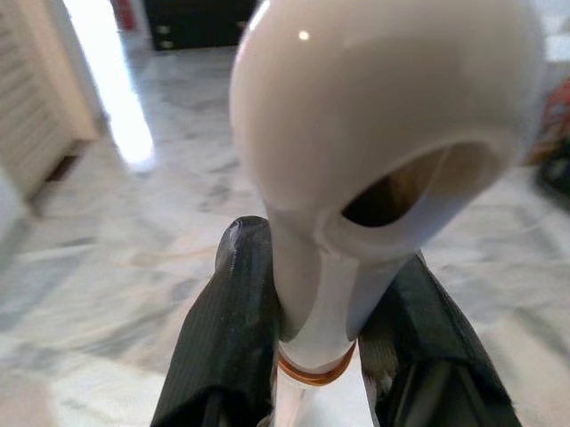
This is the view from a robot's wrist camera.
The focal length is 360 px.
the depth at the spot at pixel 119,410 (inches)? 32.0 in
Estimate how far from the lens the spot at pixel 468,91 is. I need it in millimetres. 52 mm
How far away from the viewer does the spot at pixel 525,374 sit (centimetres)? 84.3 cm
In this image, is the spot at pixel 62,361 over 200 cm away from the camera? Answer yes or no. no
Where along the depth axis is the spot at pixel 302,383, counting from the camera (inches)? 3.9 in
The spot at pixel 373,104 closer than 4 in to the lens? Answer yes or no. yes
